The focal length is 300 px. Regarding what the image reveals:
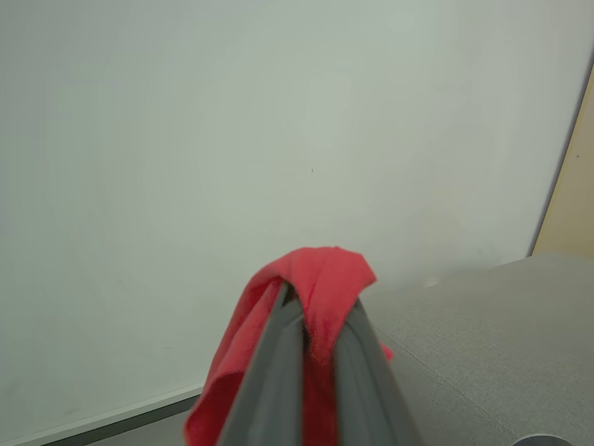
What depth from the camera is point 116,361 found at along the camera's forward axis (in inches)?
24.34

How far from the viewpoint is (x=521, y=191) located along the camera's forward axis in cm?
128.7

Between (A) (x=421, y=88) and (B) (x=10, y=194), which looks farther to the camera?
(A) (x=421, y=88)

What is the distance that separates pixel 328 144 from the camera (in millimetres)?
735

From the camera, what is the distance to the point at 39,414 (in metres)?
0.565

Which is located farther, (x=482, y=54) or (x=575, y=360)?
(x=482, y=54)

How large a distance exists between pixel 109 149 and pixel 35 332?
354 mm

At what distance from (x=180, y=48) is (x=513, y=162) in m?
1.258

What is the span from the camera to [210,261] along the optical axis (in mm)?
667

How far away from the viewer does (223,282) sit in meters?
0.694

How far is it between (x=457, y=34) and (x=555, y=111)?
0.773 m

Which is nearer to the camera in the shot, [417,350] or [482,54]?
[417,350]

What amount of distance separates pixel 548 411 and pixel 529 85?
3.784 feet

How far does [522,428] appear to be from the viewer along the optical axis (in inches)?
15.15

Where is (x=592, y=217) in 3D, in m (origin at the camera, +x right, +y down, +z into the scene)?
(1.209, -0.024, 1.145)

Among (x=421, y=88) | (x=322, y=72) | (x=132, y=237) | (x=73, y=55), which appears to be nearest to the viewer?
(x=73, y=55)

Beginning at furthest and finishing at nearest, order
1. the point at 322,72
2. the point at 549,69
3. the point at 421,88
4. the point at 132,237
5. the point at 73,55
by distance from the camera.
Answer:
1. the point at 549,69
2. the point at 421,88
3. the point at 322,72
4. the point at 132,237
5. the point at 73,55

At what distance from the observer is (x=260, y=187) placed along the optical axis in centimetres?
67.8

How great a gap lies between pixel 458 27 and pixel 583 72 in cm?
93.0

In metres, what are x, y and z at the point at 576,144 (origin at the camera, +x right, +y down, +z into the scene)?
(1.185, -0.337, 1.200)

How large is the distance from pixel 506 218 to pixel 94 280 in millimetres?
1497

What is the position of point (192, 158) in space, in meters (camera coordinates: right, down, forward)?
(-0.199, -0.124, 0.593)

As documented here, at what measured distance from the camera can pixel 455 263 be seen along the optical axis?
1178 mm
